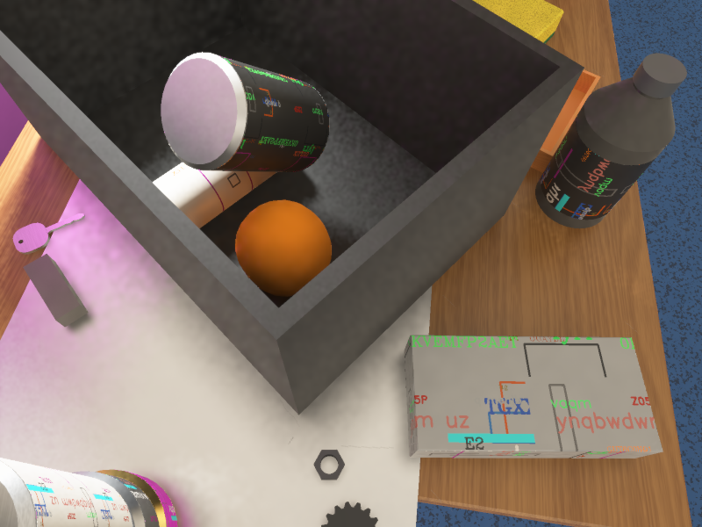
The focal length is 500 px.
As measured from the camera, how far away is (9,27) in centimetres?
40.4

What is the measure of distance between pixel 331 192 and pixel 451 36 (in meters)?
0.17

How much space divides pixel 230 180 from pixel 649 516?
1.332 ft

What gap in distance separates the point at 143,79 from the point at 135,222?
0.25m

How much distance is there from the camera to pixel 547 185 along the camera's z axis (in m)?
0.45

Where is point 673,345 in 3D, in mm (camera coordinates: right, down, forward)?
(864, 220, 1339)

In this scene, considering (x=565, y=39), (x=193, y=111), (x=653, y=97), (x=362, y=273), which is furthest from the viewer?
(x=565, y=39)

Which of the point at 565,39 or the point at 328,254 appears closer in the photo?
the point at 328,254

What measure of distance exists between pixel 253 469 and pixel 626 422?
0.26 meters

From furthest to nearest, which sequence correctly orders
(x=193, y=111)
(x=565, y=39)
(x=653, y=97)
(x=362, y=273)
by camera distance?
(x=565, y=39) → (x=653, y=97) → (x=193, y=111) → (x=362, y=273)

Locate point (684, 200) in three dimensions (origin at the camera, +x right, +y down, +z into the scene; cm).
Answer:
(104.3, -19.7, 156.7)

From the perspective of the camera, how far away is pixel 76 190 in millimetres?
467

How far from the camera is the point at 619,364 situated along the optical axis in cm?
36.5

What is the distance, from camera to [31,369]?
15.27 inches

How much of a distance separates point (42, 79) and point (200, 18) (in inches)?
10.84

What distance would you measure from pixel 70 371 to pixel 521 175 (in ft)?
1.27

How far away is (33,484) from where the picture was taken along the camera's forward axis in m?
0.20

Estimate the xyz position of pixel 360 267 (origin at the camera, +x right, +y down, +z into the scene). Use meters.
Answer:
(0.005, 0.002, 0.249)

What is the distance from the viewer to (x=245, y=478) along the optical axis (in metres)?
0.36

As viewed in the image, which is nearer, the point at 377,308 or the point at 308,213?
the point at 377,308

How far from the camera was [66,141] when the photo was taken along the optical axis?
1.141 feet

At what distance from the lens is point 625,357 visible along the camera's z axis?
1.208ft

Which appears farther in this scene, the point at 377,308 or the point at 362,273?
the point at 377,308
